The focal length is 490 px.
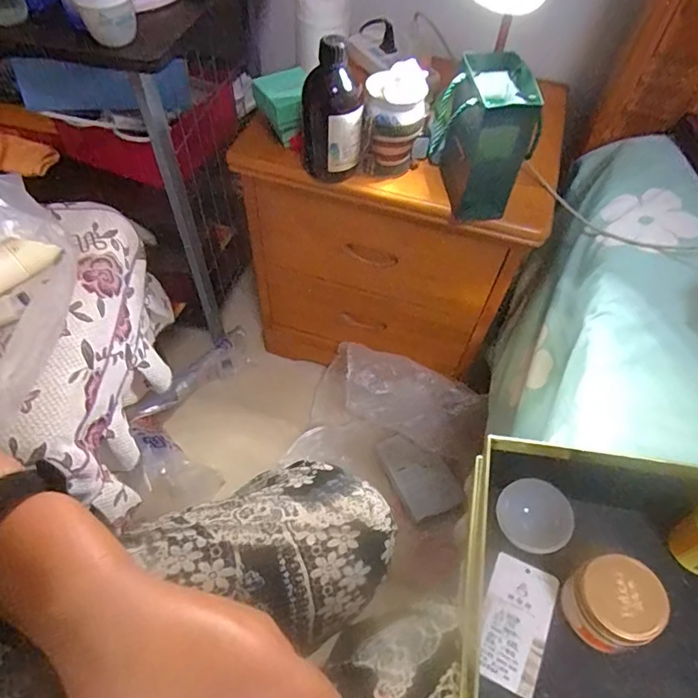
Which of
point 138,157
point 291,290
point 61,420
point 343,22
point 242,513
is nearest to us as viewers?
point 242,513

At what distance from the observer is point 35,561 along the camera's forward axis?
219 mm

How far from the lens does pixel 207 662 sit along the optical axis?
20.6 cm

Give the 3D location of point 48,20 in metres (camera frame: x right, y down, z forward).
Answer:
(-0.344, -0.377, 0.565)

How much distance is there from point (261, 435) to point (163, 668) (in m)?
0.797

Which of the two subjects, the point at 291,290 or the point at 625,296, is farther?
the point at 291,290

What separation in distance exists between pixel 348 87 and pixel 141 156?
0.392m

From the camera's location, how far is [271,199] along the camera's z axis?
74.9cm

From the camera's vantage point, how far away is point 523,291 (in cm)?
85.6

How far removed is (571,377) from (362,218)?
0.361 m

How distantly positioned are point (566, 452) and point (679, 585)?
144mm

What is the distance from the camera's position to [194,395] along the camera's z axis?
3.231 ft

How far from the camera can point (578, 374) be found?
1.737 ft

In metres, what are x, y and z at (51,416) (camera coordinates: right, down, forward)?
(-0.312, 0.071, 0.517)

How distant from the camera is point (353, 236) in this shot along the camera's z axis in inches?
29.97

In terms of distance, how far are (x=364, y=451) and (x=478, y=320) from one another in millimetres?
320

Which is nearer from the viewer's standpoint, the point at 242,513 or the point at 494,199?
the point at 242,513

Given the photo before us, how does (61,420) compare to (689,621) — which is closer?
(689,621)

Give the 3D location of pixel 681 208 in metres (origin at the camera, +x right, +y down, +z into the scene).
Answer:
(0.409, -0.173, 0.607)

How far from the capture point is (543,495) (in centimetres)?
41.8

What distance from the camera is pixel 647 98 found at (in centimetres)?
67.5

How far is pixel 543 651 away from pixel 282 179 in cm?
61.6

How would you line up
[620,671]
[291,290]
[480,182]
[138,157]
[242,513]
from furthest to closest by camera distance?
[291,290], [138,157], [480,182], [242,513], [620,671]
